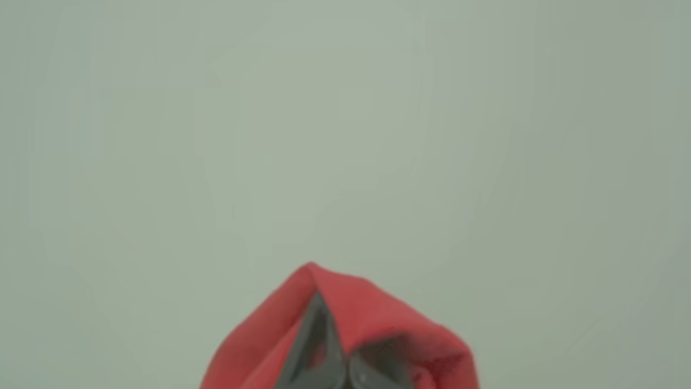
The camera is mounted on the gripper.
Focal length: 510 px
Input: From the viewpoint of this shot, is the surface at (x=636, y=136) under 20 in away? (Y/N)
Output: N
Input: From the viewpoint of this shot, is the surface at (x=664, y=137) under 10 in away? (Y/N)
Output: N
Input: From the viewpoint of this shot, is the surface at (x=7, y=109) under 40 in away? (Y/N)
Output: Y
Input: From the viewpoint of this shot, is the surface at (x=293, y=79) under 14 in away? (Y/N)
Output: N
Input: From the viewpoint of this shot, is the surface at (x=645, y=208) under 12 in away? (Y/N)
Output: N
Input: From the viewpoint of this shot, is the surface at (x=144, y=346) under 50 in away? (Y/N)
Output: Y
